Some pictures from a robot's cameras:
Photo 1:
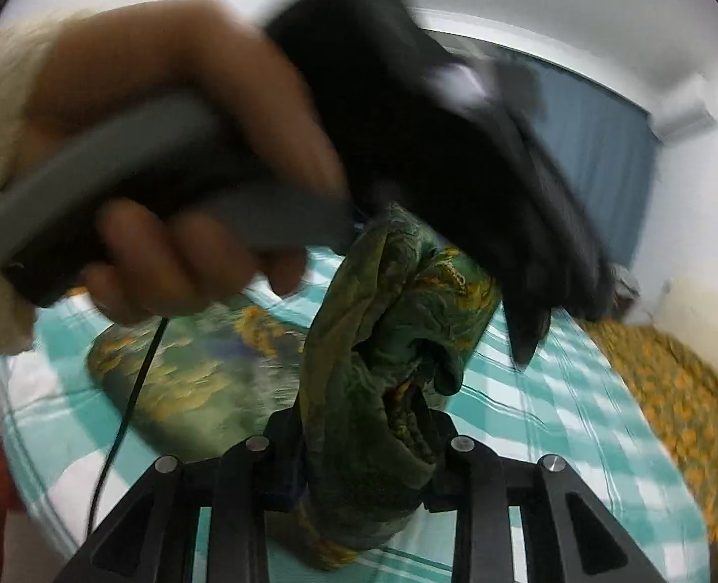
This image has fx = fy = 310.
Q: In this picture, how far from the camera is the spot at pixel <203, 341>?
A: 0.36 metres
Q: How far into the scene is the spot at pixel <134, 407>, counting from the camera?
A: 0.24 metres
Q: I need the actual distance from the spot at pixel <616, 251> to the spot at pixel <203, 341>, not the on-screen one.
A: 2.91 metres
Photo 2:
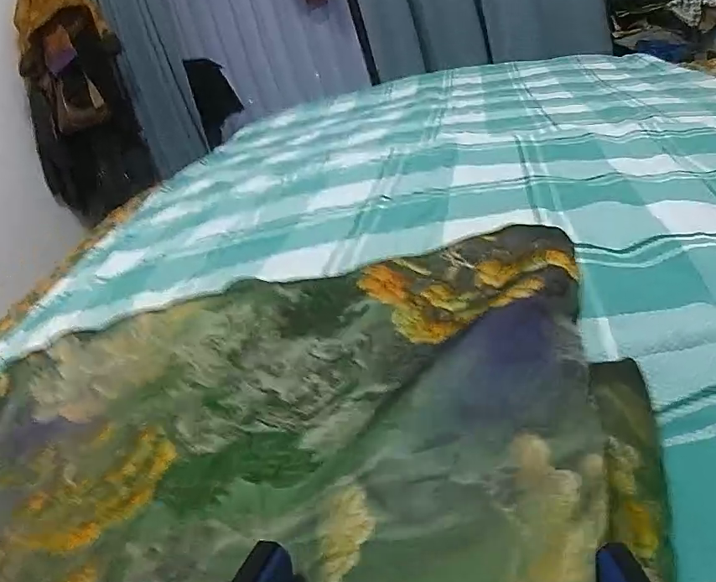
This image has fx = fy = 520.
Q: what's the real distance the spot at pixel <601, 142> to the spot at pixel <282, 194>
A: 0.42 metres
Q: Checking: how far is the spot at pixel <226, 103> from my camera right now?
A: 3.05 metres
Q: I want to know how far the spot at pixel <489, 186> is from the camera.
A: 0.50 metres
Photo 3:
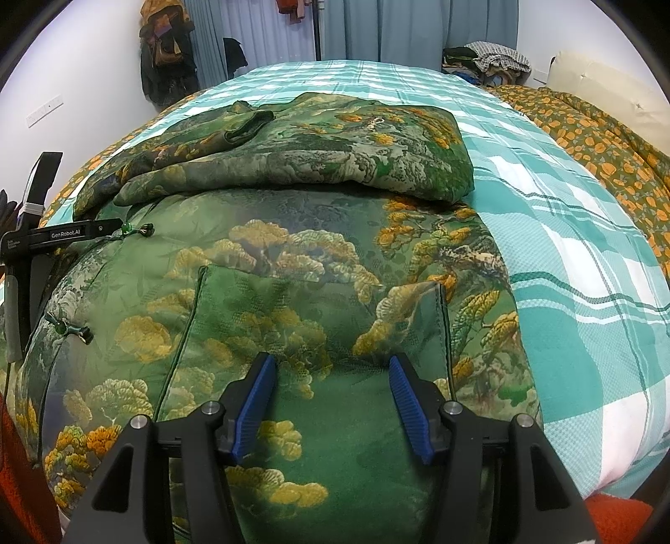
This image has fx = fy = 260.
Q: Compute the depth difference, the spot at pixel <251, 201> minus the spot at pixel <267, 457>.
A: 0.09 metres
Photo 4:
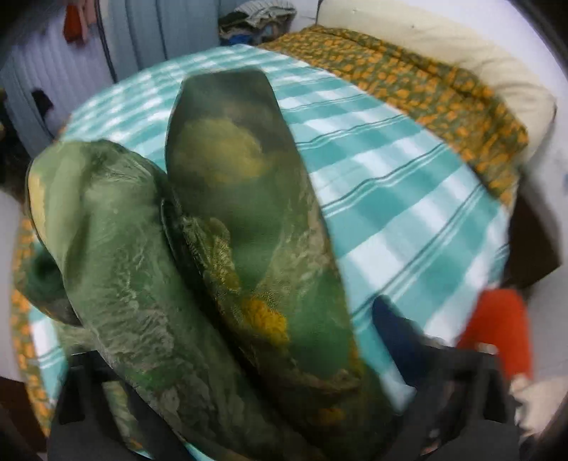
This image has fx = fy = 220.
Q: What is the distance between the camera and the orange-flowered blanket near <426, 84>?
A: 0.58 metres
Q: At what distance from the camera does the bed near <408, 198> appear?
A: 0.38 metres
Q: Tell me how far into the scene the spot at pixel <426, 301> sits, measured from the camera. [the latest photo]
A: 0.28 metres
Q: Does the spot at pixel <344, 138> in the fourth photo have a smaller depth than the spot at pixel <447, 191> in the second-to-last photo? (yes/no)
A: no
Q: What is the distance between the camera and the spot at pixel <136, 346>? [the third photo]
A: 0.10 metres
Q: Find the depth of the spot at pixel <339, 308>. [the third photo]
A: 0.11 metres
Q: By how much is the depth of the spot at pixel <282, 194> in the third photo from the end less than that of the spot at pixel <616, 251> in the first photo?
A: 1.27 metres
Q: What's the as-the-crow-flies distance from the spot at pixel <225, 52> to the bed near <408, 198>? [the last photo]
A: 1.37 metres
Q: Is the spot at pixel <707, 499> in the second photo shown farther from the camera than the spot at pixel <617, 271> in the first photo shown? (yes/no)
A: no
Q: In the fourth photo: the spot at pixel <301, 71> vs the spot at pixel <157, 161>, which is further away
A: the spot at pixel <301, 71>
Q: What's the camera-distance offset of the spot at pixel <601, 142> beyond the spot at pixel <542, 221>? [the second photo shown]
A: 0.18 metres
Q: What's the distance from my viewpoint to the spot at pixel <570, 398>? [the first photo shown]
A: 0.55 metres
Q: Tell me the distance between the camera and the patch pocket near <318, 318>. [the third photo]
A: 0.11 metres
